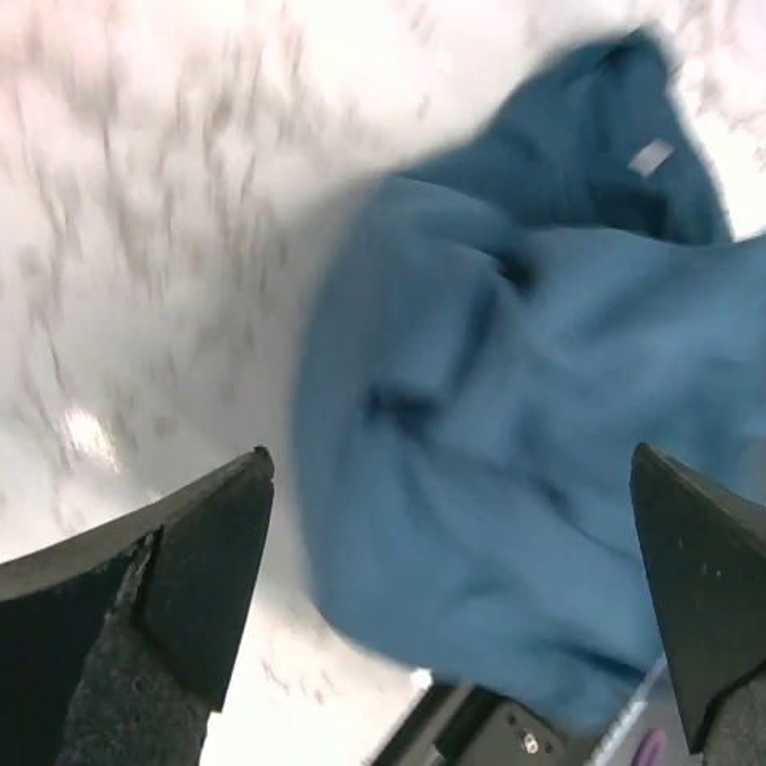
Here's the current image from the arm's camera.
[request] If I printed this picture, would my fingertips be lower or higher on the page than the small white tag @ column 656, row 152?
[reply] lower
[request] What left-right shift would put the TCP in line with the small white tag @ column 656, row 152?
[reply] right 128 millimeters
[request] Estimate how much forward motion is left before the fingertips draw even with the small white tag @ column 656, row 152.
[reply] 283 millimeters
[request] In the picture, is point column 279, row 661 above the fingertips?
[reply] no
